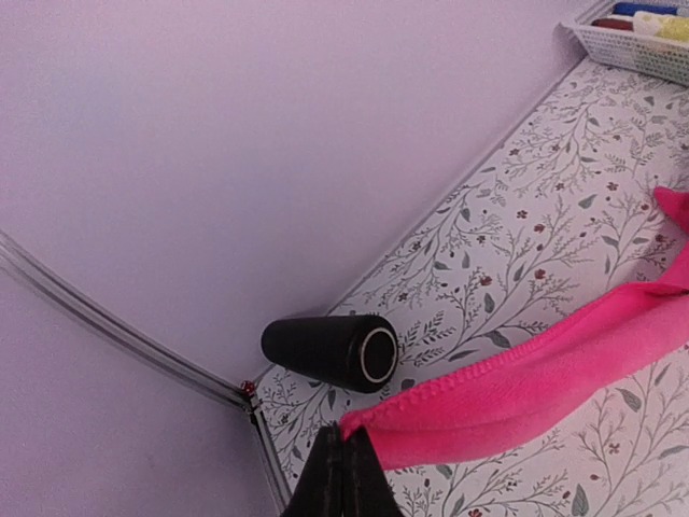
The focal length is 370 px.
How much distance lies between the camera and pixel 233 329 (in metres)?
0.572

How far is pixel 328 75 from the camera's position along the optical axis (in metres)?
0.457

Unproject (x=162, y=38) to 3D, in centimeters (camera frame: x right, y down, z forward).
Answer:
(-21.6, -25.9, 35.4)

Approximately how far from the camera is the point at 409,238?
0.598 metres

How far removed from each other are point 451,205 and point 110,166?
51.2 centimetres

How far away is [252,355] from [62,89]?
50.6cm

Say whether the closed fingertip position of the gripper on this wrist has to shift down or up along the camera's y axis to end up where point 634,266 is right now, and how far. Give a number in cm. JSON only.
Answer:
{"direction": "up", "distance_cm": 3.7}

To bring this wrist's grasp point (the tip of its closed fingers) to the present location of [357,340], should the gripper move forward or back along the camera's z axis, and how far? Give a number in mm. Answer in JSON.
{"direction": "forward", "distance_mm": 320}

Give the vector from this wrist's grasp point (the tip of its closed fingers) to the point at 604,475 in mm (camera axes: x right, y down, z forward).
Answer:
(243, 154, 143)

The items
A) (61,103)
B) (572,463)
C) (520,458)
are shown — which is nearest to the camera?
(572,463)

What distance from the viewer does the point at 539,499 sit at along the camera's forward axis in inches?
10.32

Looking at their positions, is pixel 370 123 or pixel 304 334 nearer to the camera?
pixel 304 334

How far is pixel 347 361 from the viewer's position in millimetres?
406

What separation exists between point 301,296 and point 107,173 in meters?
0.352

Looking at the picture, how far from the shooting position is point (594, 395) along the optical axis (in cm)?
29.0

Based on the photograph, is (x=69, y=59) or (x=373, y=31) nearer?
(x=69, y=59)

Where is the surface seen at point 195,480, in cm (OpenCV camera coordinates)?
(-19.4, 30.1, 39.7)

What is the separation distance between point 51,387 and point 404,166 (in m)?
0.579

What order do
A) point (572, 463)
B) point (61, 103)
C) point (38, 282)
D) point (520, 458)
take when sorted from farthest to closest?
point (38, 282), point (61, 103), point (520, 458), point (572, 463)

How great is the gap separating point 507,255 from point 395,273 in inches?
7.06

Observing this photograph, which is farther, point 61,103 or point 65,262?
point 65,262

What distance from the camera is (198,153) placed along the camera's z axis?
43.7 cm

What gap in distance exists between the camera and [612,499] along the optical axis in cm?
21.8

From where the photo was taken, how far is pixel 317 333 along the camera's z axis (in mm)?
459

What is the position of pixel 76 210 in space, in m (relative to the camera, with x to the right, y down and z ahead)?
(-0.349, -0.057, 0.396)

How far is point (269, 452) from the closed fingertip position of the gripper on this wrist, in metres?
0.505

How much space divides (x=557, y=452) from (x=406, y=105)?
19.48 inches
